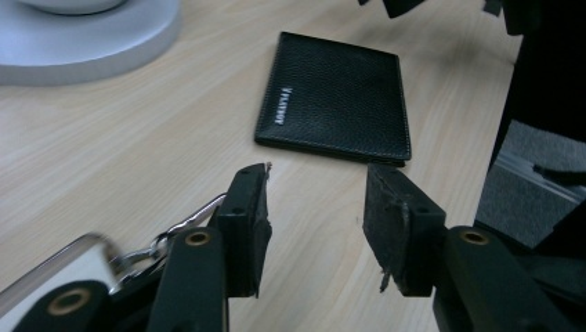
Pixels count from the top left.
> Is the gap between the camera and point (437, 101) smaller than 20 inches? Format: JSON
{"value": true}
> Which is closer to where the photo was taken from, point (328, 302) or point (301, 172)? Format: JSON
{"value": "point (328, 302)"}
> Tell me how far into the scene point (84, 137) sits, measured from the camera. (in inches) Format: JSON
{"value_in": 6.8}
